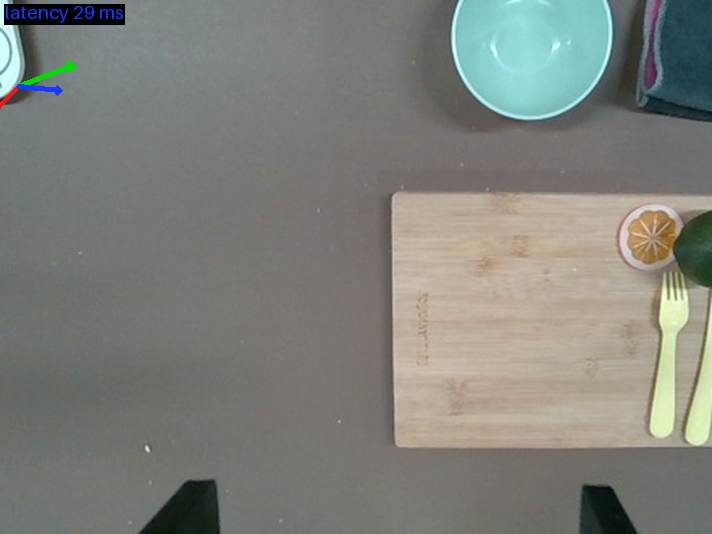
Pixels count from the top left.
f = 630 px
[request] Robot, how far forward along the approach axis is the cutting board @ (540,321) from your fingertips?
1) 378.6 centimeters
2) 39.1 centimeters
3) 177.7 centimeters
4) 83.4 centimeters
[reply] 2)
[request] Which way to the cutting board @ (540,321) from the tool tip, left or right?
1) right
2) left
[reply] 1)
